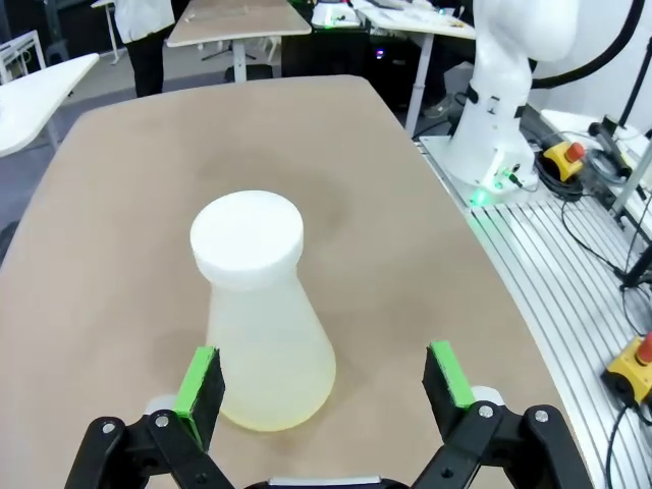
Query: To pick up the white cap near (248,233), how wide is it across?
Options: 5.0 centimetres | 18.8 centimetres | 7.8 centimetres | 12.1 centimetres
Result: 5.0 centimetres
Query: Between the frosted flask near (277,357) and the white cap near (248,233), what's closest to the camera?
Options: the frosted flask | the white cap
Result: the white cap
